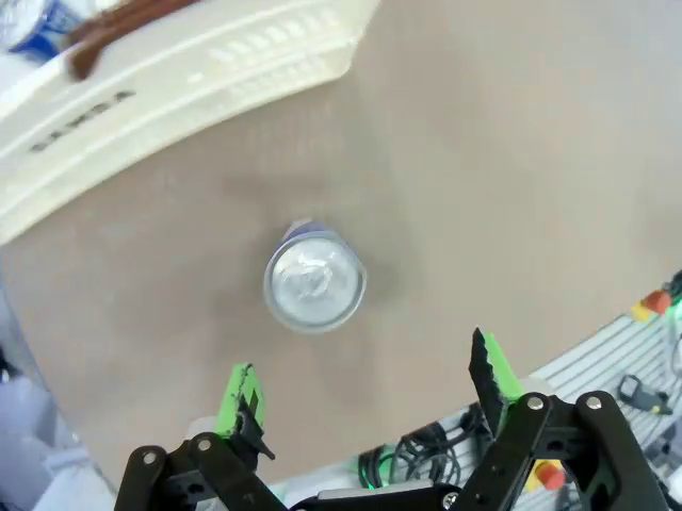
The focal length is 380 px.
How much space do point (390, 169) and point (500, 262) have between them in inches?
5.58

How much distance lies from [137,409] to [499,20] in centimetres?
54.2

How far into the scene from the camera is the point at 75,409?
0.315 m

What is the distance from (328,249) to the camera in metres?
0.201

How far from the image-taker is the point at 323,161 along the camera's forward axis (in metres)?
0.320

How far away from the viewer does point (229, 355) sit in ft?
1.087

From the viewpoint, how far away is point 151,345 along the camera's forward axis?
319 millimetres

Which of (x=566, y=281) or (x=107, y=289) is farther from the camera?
(x=566, y=281)

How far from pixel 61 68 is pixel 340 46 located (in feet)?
0.596

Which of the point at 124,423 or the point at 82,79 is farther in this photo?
the point at 124,423

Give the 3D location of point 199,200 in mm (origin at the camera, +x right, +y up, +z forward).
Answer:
(-126, 61, 308)

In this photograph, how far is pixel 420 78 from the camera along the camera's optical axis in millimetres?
321

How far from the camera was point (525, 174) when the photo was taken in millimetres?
350

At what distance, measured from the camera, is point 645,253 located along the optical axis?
1.293 feet

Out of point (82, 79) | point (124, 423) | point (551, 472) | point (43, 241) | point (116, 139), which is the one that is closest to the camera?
point (82, 79)

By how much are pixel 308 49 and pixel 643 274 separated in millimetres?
470

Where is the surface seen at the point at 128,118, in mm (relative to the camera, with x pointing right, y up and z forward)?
(-138, 97, 202)

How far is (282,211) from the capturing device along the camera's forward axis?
32.1cm

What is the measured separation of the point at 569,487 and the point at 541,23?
79.9 centimetres

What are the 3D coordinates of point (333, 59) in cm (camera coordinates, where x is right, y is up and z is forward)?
(-1.1, 15.8, 25.6)

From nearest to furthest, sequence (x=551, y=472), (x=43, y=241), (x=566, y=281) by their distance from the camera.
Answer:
(x=43, y=241), (x=566, y=281), (x=551, y=472)

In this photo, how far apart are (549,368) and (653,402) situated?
0.320 m

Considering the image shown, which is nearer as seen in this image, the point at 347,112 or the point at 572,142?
the point at 347,112
